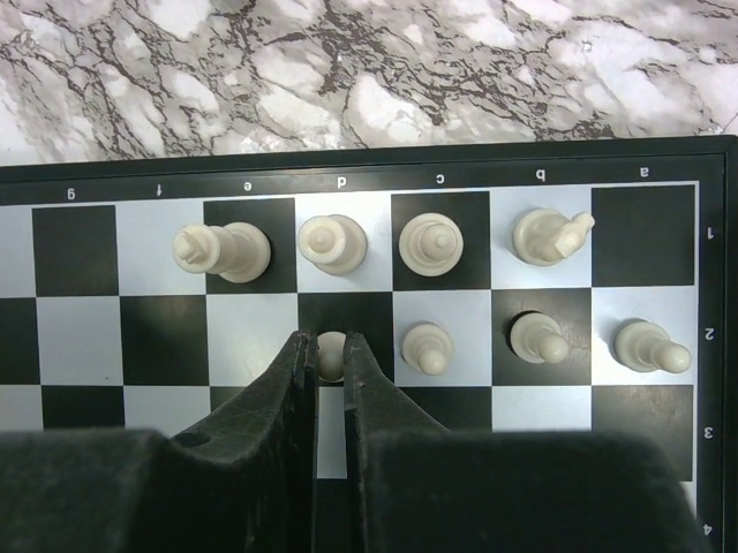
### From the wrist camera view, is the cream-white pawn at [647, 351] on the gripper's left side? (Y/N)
N

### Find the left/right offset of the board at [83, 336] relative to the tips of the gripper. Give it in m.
left: 0.089

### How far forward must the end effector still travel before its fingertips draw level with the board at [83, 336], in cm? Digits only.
1.6

